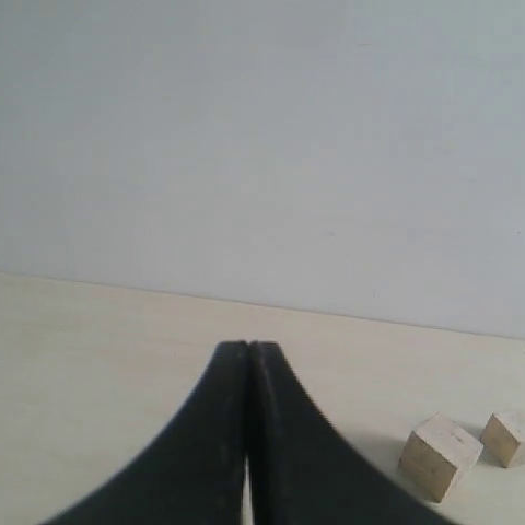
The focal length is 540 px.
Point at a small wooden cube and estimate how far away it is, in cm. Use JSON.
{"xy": [440, 453], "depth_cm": 49.3}
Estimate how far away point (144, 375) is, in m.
0.588
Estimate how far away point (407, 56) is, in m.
0.581
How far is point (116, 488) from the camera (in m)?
0.065
